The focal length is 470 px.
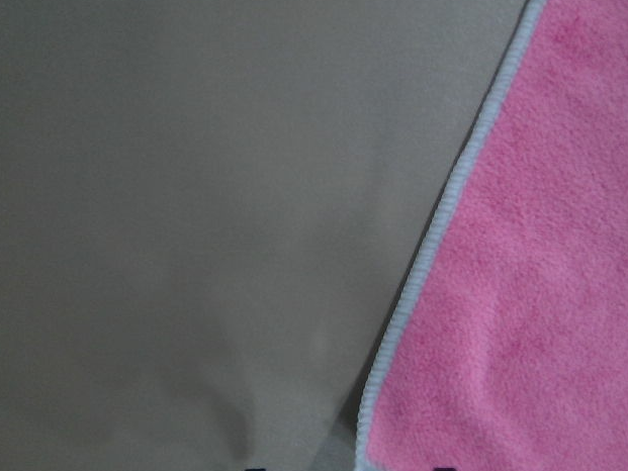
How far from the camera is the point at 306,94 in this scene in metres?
0.169

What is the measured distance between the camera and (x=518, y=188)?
7.24 inches

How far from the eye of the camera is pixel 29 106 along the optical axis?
0.496ft

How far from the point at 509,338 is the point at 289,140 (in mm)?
113

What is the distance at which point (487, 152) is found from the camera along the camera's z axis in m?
0.183

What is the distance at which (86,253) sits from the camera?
0.156m

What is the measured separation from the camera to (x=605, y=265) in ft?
0.613

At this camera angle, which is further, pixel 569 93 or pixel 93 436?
pixel 569 93

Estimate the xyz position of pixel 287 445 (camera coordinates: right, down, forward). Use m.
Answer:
(-0.010, 0.076, 0.171)

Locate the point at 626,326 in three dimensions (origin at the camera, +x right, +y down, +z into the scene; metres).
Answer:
(0.127, 0.037, 0.189)

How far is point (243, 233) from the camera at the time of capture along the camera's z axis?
0.166m

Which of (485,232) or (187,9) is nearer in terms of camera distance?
(187,9)

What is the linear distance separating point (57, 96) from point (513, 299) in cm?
17.7

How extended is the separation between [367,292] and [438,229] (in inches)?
1.43

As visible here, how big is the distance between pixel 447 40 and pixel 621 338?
138 mm

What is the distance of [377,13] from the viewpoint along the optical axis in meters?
0.173

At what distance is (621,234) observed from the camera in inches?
7.40

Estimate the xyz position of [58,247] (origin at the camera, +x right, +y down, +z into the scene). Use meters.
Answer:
(-0.084, 0.004, 0.154)

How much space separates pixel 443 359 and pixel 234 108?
0.120 meters

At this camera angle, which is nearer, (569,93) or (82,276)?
(82,276)

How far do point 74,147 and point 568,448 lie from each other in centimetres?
21.5
